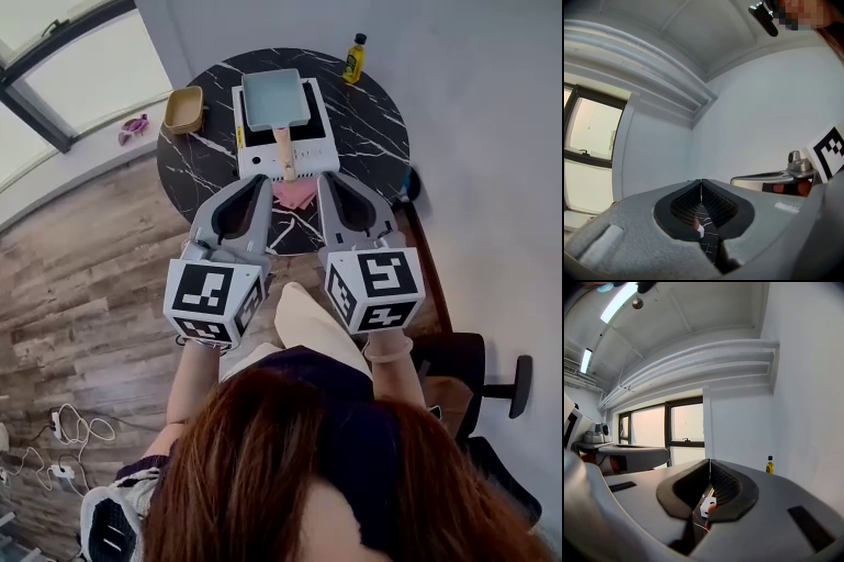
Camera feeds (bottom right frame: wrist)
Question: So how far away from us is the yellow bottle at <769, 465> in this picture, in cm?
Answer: 47.9 centimetres

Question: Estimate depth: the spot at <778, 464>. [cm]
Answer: 79.8 centimetres

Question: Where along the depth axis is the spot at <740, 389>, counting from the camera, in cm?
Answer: 108.8 centimetres

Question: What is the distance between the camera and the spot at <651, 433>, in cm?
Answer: 195.6 centimetres

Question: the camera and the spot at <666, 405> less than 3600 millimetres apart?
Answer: yes

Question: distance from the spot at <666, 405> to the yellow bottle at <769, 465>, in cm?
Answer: 196.6 centimetres

